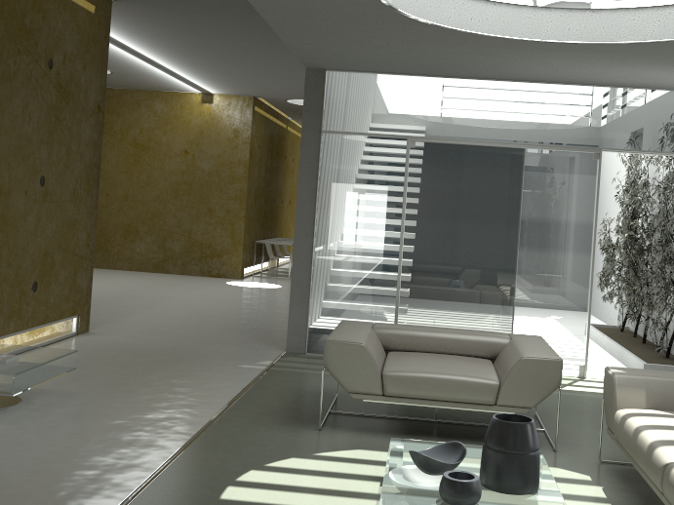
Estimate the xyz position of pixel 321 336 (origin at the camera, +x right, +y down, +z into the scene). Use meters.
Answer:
(-0.15, 0.79, 8.23)

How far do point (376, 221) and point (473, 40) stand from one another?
2.34 metres

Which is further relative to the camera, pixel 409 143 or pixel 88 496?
pixel 409 143

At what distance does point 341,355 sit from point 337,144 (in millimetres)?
3176

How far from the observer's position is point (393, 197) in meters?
8.11

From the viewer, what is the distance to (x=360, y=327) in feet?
19.9

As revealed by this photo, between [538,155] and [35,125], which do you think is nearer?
[35,125]

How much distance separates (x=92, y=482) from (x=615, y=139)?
5.62m

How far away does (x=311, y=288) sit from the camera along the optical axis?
8224 mm

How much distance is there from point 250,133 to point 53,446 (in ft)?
36.5

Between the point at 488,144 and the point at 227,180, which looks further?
the point at 227,180

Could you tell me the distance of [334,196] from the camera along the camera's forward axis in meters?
8.16

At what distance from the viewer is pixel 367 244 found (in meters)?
8.15

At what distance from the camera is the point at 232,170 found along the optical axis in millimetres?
15513

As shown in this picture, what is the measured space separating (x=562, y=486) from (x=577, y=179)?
3.90 m

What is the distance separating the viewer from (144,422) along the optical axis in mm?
5405

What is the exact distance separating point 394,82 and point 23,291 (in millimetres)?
3756

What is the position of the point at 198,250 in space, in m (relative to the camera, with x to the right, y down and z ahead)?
(-2.49, -0.05, 15.65)

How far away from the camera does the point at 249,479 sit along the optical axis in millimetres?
4444

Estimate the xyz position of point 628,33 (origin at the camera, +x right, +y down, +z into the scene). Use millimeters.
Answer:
(2036, -1528, 5917)

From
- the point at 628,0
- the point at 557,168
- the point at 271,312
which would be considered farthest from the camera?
the point at 271,312

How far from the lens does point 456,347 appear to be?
20.0ft

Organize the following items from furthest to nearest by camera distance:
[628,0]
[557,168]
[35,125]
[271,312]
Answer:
[271,312]
[557,168]
[35,125]
[628,0]
